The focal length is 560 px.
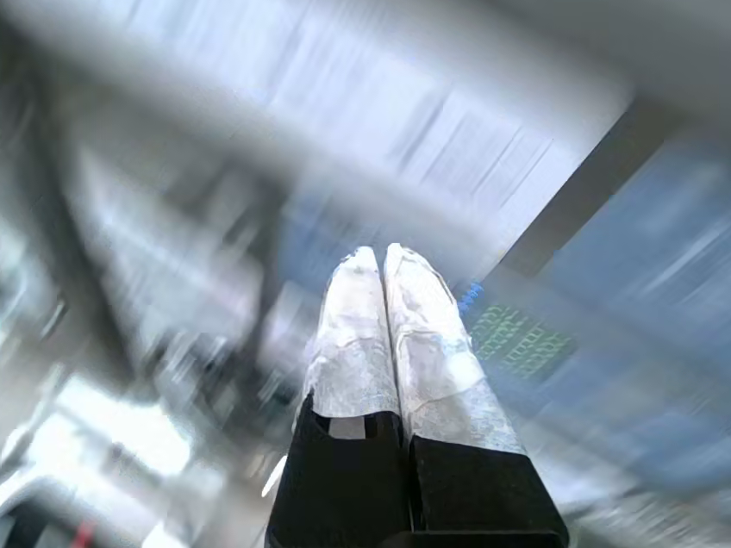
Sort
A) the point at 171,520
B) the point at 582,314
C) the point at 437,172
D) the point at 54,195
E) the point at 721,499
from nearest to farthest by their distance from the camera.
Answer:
the point at 437,172, the point at 582,314, the point at 721,499, the point at 54,195, the point at 171,520

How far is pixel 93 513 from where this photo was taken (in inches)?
45.05

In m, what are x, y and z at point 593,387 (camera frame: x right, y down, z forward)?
(0.121, 0.061, 0.305)

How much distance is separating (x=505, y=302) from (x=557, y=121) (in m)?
0.11

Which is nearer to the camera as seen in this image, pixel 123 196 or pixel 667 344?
pixel 667 344

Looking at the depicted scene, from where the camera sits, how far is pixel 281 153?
0.909 ft

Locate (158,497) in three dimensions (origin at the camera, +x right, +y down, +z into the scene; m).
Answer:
(-0.456, 0.491, 1.193)

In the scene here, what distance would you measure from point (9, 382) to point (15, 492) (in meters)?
0.26

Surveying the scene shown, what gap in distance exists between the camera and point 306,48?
221mm

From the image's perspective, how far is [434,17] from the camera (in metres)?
0.19

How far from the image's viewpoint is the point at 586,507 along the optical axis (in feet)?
1.46

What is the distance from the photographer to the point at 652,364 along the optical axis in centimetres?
26.9

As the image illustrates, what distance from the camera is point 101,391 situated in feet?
4.19

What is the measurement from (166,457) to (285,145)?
1.17m

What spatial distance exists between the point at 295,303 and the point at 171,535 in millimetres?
1005

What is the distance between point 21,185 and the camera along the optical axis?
21.61 inches

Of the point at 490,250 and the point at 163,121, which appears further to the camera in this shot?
the point at 163,121

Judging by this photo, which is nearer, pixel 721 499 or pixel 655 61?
pixel 655 61

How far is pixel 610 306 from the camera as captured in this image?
0.823 ft

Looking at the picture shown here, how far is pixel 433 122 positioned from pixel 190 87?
5.06 inches

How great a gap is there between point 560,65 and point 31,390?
138.9cm

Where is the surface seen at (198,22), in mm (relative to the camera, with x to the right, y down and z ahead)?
(-72, -108, 239)

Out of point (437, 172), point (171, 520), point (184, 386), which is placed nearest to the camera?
point (437, 172)
